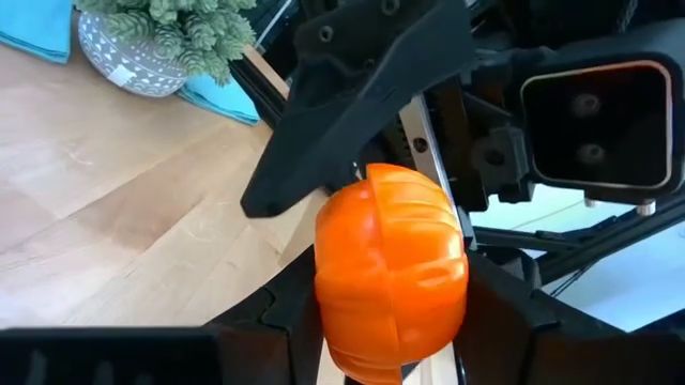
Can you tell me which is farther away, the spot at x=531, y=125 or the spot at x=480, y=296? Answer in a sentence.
My answer is the spot at x=531, y=125.

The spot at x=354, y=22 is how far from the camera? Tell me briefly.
Close to 12.0 cm.

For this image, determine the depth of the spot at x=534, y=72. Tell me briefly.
Roughly 13.3 cm.

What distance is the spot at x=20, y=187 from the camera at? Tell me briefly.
About 20.8 cm from the camera.

